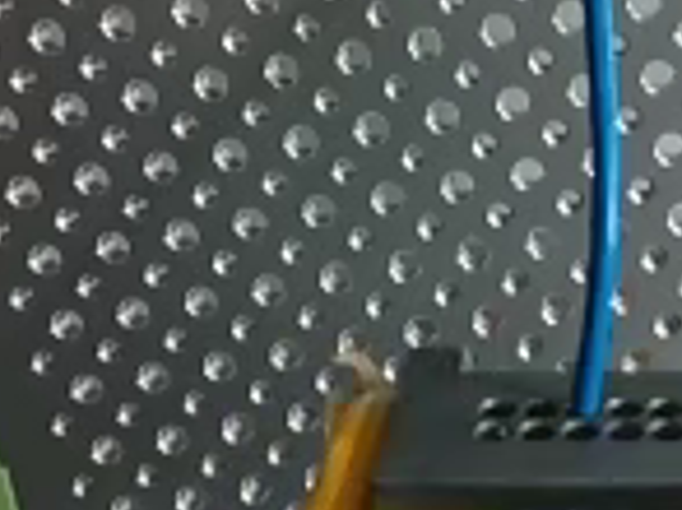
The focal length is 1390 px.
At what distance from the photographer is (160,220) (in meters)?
0.41

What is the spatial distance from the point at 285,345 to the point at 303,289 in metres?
0.02

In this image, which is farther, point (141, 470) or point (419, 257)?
point (141, 470)

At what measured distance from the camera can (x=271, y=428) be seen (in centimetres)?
42.0

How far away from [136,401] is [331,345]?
6.1 cm

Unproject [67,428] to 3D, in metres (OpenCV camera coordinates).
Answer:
(-0.079, 0.051, 0.436)

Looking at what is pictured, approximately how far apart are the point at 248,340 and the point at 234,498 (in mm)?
51

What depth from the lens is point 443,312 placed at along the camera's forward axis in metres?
0.40

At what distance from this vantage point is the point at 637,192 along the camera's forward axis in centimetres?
37.9

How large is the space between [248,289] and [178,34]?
0.07m

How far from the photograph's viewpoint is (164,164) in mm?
406

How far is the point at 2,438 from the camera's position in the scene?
0.44 metres

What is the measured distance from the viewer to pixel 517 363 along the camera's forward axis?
39.8cm

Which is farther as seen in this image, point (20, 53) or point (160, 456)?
point (160, 456)

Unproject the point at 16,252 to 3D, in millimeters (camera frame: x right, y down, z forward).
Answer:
(-90, -1, 420)

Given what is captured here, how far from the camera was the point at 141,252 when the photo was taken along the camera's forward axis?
1.350ft

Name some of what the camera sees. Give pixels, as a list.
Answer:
- grey connector block (624, 452)
